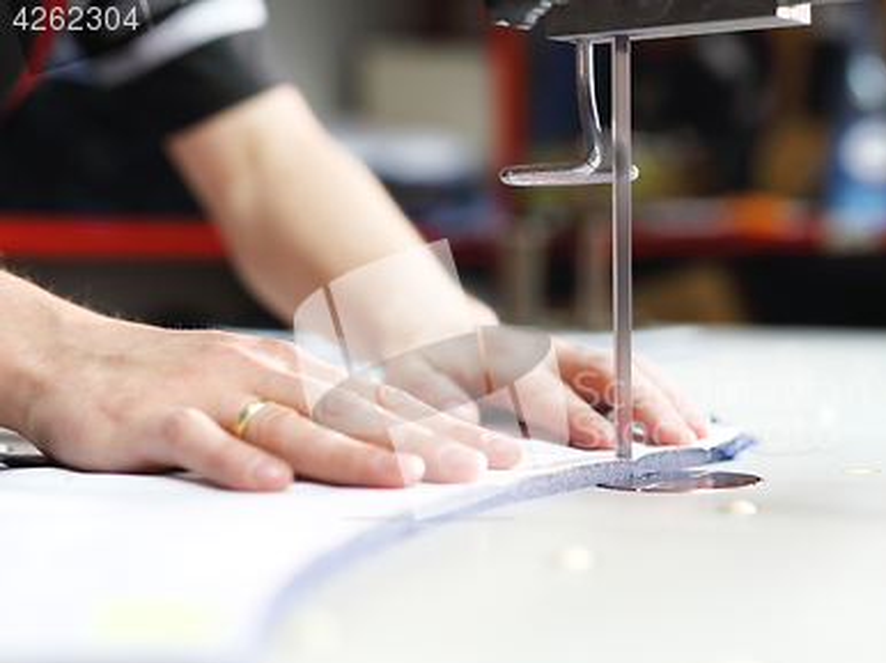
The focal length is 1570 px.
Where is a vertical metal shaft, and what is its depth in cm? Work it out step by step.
Location: (623, 248)
Opposite edges: (623, 37), (623, 455)
Size in the image = 455 - 37 = 418 px
True size ≈ 17.0 cm
Distance = focal length * true size / size in the image = 1570 * 17.0 / 418 = 63.9 cm
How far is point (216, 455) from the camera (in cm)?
55.2
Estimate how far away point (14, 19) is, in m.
0.940
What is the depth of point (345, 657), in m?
0.427
